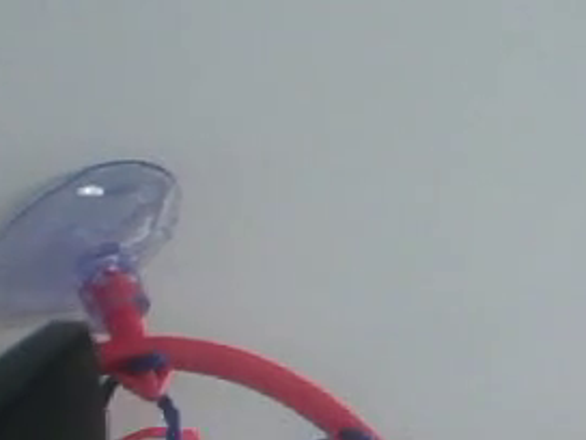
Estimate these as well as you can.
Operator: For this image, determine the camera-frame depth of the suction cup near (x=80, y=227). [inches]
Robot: ~7.6 in
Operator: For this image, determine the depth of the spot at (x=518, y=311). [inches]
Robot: ~14.5 in
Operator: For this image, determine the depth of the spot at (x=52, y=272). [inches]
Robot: ~7.8 in
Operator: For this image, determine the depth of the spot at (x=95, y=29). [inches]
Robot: ~6.5 in
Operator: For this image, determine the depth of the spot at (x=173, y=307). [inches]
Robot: ~9.1 in
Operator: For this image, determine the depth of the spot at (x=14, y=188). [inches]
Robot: ~7.1 in
